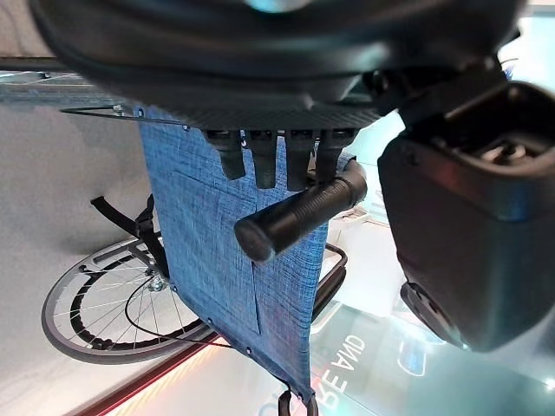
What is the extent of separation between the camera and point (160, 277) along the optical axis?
2.554 ft

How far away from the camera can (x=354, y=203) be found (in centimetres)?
17.0

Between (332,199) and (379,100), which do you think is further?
(332,199)

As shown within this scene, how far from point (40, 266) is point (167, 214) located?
426 millimetres

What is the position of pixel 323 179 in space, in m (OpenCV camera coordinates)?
(0.020, -0.022, 0.155)

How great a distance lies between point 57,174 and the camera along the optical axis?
645 millimetres

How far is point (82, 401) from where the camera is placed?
2.956ft

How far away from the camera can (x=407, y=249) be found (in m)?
0.08

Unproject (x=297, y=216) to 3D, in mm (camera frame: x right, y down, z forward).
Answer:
(4, 0, 144)

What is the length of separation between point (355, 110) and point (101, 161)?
0.84 meters

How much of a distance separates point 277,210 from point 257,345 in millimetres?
436

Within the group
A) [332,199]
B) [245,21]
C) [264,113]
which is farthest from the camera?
[332,199]

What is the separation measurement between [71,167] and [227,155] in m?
0.75

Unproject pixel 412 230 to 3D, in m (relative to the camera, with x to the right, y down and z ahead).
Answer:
(0.034, 0.004, 0.072)

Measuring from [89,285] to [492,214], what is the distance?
96.9 cm

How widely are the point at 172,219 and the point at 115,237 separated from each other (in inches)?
15.60

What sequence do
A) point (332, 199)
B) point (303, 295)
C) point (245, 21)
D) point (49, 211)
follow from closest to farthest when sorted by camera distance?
point (245, 21) < point (332, 199) < point (303, 295) < point (49, 211)

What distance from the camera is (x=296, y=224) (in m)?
0.14

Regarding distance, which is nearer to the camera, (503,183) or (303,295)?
(503,183)

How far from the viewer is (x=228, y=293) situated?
1.653ft

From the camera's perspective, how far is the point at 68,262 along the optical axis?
0.73 meters

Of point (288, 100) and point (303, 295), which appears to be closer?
point (288, 100)

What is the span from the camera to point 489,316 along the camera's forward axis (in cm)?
6.2
